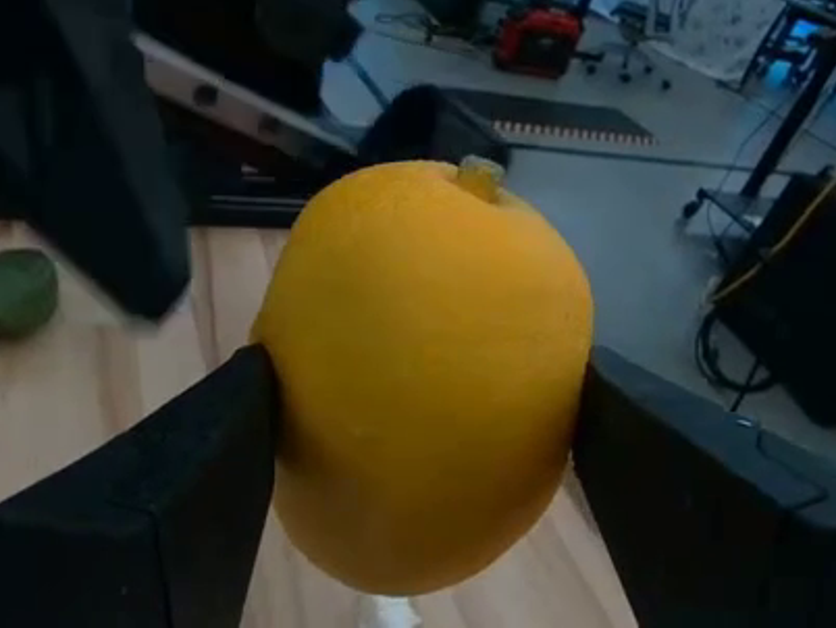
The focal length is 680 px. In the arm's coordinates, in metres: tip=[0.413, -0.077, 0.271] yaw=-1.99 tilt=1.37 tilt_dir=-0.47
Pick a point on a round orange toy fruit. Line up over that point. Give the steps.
Round orange toy fruit: at (423, 369)
Where the gripper would land: (430, 373)
Offset right in the image ≈ -0.007 m
Offset up in the image ≈ -0.016 m
Image right, in the arm's axes = (cos(yaw), sin(yaw)) = (cos(-1.99), sin(-1.99)) = (-0.407, -0.913)
Image up, in the arm's axes = (-sin(yaw), cos(yaw)) = (0.913, -0.407)
Move = offset right * image right + offset up * image up = -0.007 * (-0.407, -0.913) + (-0.016) * (0.913, -0.407) = (-0.012, 0.013) m
New position = tip + move = (0.413, -0.077) + (-0.012, 0.013) = (0.401, -0.064) m
Length of the move = sqrt((-0.012)^2 + 0.013^2) = 0.018 m
Already lined up (within 0.02 m)? 0.018 < 0.02, so yes
